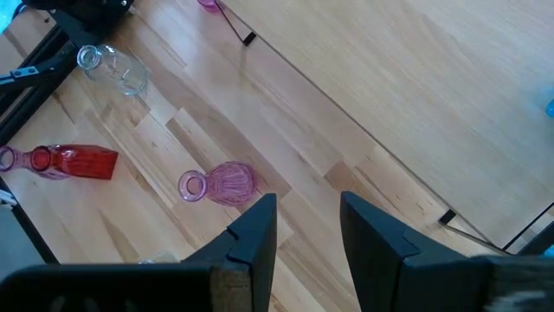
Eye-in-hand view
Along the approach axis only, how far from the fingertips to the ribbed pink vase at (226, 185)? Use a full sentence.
Ignoring sideways offset, the ribbed pink vase at (226, 185) is ahead of the fingertips along the approach axis by 225mm.
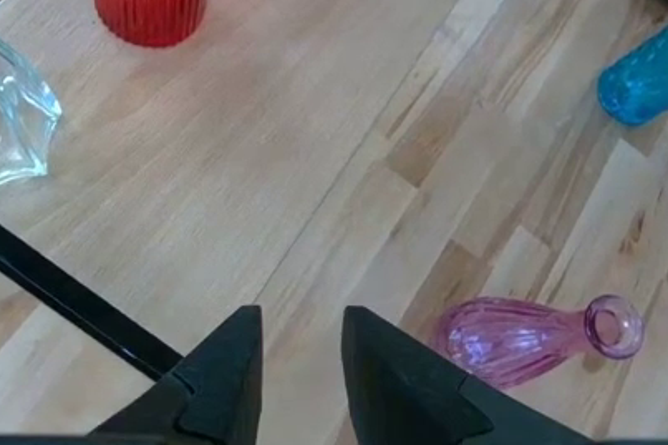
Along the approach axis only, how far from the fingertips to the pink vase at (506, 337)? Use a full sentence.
Ignoring sideways offset, the pink vase at (506, 337) is ahead of the fingertips along the approach axis by 218mm.
